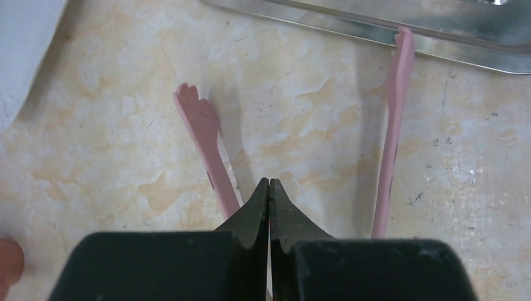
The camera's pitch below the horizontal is 74 deg.
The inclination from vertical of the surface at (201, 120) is 18 deg.
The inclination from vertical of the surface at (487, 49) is 80 deg.
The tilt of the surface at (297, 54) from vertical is 90 deg.
